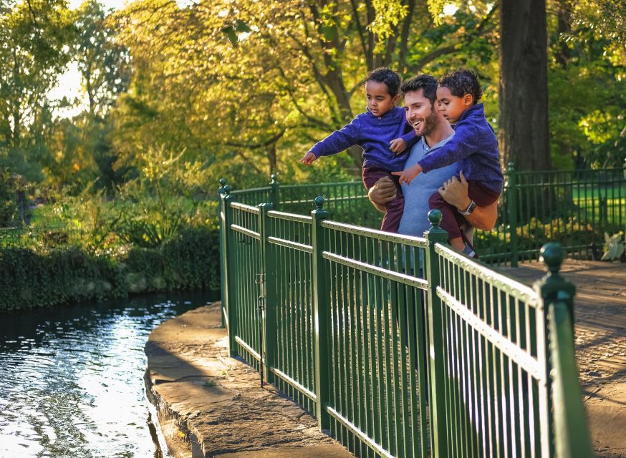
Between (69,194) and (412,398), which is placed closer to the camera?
(412,398)

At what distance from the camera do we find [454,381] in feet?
11.3

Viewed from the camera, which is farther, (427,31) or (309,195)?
(427,31)

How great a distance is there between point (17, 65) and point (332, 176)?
18.6 m

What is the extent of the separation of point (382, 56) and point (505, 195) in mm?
9515

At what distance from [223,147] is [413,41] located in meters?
6.49

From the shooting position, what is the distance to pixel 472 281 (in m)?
3.07

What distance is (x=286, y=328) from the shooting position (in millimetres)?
6188

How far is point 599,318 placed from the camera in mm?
8500

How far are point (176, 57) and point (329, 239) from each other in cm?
1880

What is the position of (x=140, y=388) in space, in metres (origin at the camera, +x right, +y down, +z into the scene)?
(-1.60, 1.48, 8.23)

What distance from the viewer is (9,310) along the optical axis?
45.9 ft

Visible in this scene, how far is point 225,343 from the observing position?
8484 millimetres

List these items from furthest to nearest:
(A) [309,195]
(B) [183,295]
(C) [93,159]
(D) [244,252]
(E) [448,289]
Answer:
(C) [93,159], (B) [183,295], (A) [309,195], (D) [244,252], (E) [448,289]

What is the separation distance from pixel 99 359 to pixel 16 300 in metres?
5.05

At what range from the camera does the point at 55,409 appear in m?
7.44

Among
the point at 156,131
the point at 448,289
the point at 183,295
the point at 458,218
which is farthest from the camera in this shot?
the point at 156,131

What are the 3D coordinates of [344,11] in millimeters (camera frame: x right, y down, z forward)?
(774, -5399, 22109)

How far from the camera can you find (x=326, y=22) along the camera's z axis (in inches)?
555

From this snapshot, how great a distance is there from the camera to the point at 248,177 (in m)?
19.4

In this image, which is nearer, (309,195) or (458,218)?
(458,218)

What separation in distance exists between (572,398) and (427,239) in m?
1.74

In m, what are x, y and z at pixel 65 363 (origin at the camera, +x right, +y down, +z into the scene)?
(-2.66, 1.45, 9.55)
